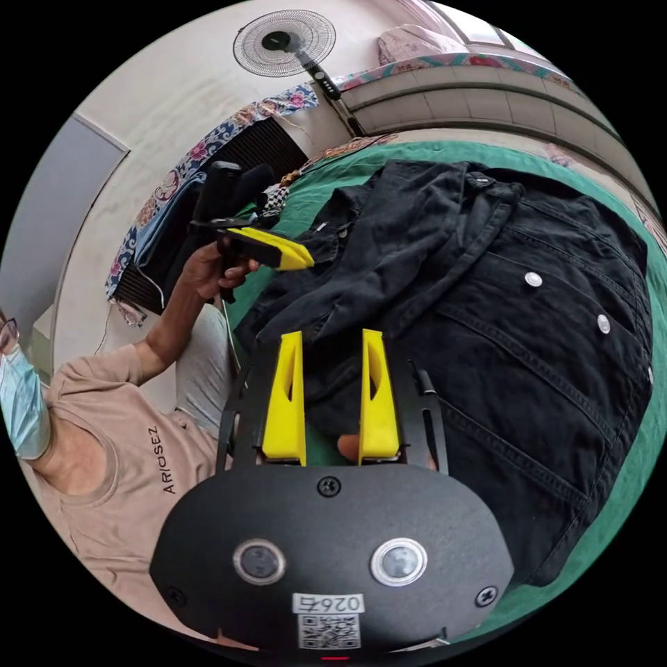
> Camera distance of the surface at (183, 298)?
260 millimeters.
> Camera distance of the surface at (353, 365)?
216 millimeters.
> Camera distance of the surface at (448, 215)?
209 millimeters.
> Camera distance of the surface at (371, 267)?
258 millimeters.
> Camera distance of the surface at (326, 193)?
506 millimeters.
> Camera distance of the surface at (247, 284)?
496 millimeters.
